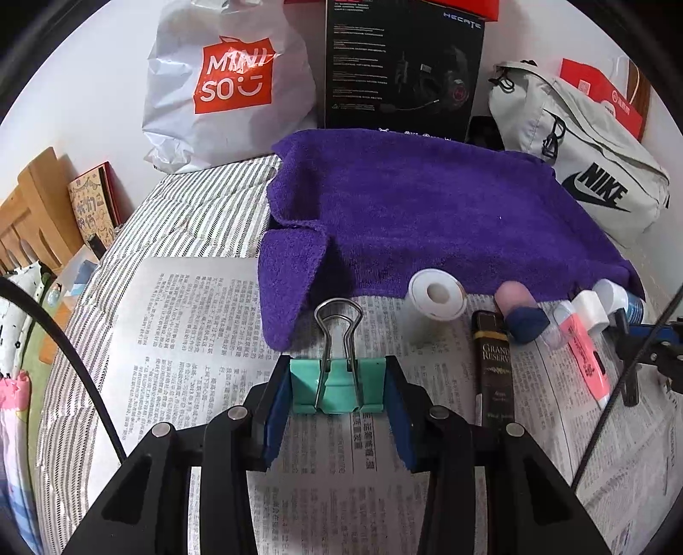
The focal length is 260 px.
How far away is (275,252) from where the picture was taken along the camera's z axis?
0.123 meters

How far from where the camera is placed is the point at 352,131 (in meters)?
0.253

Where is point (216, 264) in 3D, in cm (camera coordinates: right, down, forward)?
(-8.3, -2.2, 16.5)

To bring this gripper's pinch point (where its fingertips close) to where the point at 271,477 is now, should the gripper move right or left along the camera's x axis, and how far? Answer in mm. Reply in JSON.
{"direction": "left", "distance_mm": 28}

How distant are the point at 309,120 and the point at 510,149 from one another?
31.0 centimetres

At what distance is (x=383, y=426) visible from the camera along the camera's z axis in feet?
0.353

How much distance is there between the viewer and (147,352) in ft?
0.402

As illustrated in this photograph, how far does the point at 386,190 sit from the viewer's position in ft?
0.741

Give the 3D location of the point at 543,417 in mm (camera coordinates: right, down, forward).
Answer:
(116, 68, 102)

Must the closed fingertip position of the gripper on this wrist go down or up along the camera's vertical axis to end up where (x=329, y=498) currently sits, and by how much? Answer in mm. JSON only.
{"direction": "down", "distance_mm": 49}

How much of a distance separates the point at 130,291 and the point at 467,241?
0.857 ft

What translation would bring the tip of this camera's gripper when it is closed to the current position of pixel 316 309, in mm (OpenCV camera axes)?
(-10, -28, 5)

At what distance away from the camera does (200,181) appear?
0.257 meters

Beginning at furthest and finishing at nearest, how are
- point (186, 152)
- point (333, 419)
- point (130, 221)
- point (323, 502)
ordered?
point (186, 152)
point (130, 221)
point (333, 419)
point (323, 502)

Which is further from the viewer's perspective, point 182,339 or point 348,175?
point 348,175

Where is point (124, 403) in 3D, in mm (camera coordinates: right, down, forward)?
(-120, 60, 102)

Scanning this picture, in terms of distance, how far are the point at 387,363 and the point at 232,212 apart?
0.187m

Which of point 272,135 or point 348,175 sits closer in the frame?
point 348,175

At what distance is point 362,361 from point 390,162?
0.238 metres

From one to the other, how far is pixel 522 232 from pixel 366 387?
0.211 metres

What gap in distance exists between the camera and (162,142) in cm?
23.7

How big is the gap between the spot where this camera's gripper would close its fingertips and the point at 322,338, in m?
0.016

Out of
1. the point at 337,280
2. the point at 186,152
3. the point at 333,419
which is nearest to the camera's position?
the point at 333,419

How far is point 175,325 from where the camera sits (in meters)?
0.135

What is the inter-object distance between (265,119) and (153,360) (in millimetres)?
265

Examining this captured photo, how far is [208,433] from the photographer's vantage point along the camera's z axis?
0.213ft

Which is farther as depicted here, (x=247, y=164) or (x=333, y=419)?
(x=247, y=164)
